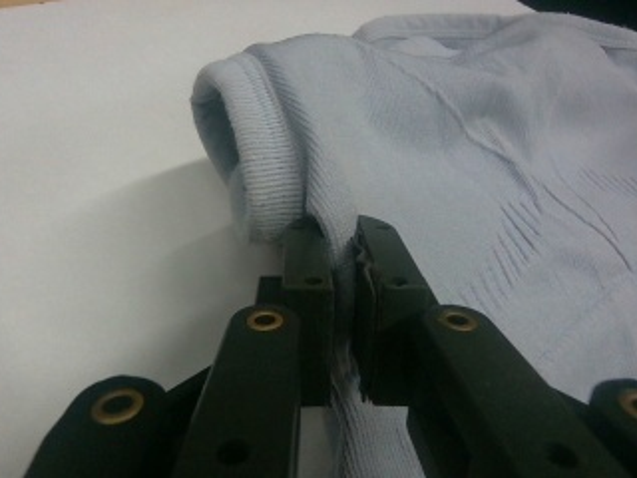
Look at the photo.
**Question:** distance from camera to pixel 128,120, in millimeters? Leave out the unit.
**Answer:** 218

**Question:** Say the depth of the ribbed cuff at 259,150. Report lengths in millimeters. Leave out the unit.
**Answer:** 105

**Question:** Checking: how far is the ribbed cuff at 259,150 from pixel 359,367, in millimeters? Leave out the unit.
**Answer:** 56

